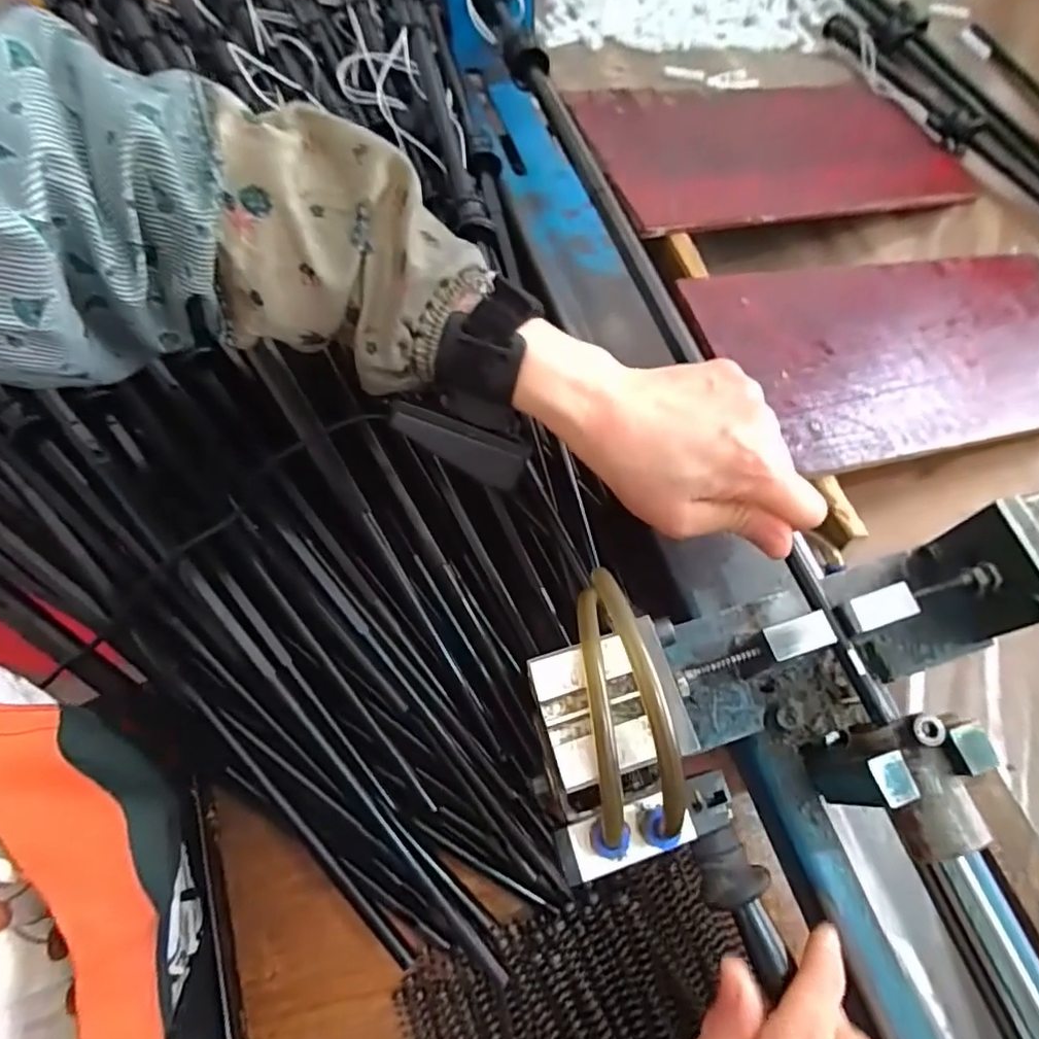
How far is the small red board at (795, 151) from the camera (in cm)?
52.0
